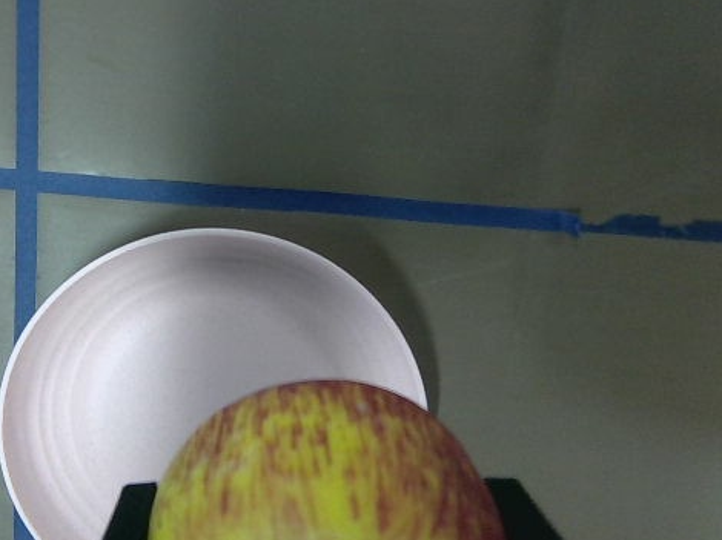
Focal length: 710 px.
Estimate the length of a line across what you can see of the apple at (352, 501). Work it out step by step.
Physical size ≈ 6.2 cm
Endpoints: (154, 501), (493, 501)
Apparent size = 493 - 154 = 339 px
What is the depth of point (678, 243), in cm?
33.8
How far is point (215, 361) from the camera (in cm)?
34.6
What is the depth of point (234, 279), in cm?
33.4
